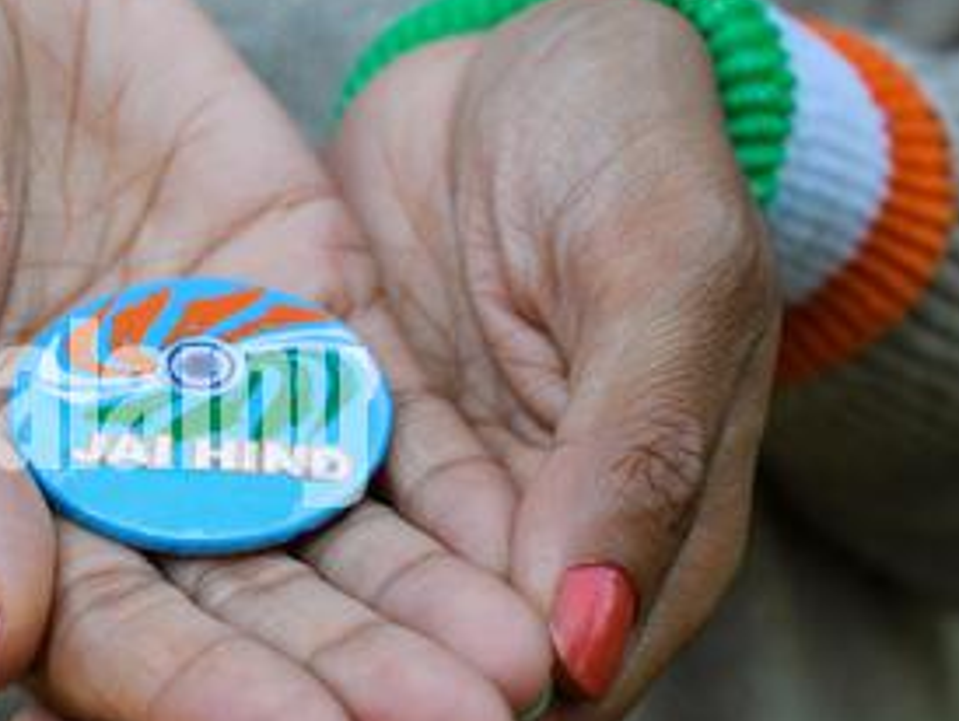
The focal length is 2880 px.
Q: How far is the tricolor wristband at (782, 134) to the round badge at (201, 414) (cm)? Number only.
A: 10.2
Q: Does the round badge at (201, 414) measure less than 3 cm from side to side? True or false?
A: False
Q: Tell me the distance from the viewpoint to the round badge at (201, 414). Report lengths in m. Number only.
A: 0.396
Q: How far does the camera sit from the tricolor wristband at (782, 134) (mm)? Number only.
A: 428
